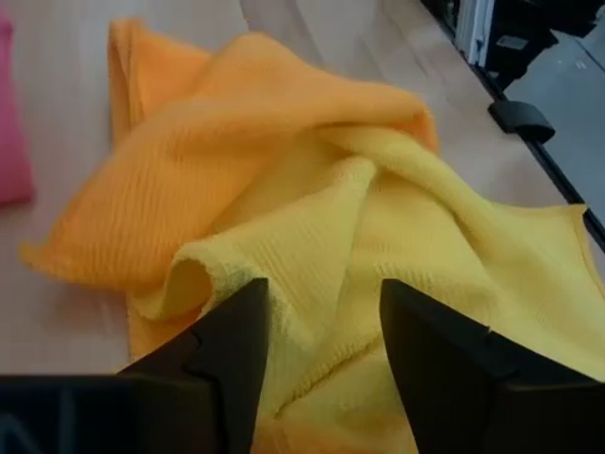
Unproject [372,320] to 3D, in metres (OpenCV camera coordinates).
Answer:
(0.021, 0.028, 0.123)

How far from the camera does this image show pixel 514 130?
0.300 metres

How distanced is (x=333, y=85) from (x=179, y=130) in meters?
0.062

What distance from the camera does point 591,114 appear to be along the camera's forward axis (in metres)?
2.543

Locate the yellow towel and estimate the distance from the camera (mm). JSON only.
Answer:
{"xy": [393, 252], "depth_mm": 136}

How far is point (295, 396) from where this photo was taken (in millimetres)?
115

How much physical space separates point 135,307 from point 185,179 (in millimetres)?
43

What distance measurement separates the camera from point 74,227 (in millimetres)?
113

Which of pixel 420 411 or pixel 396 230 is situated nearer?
pixel 420 411

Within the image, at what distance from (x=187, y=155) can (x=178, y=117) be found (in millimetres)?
12

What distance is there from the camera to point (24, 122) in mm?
153

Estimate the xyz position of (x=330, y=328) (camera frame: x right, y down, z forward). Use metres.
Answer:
(0.008, 0.029, 0.117)

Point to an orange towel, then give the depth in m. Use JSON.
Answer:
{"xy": [204, 151], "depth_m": 0.124}

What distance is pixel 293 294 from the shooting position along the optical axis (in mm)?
113

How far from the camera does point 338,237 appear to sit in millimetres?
124

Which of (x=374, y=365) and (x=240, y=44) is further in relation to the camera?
(x=240, y=44)

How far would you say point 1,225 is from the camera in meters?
0.129

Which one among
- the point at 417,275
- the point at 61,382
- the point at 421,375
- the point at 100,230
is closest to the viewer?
the point at 61,382

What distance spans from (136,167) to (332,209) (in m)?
0.059
